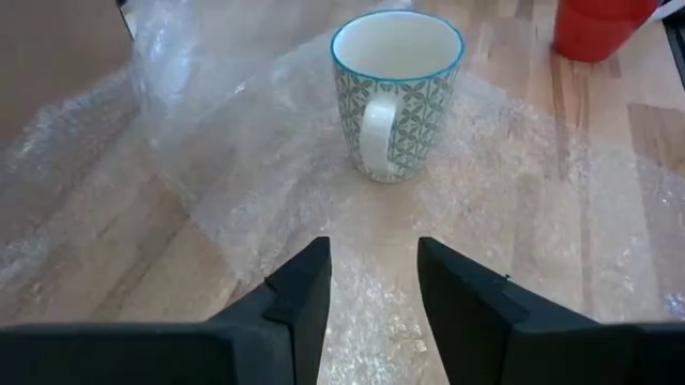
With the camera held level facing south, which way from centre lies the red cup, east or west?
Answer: west
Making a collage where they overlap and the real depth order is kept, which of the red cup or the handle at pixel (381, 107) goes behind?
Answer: the red cup
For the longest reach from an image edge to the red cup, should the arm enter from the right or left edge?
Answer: left
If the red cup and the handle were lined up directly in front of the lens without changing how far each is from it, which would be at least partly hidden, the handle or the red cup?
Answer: the red cup
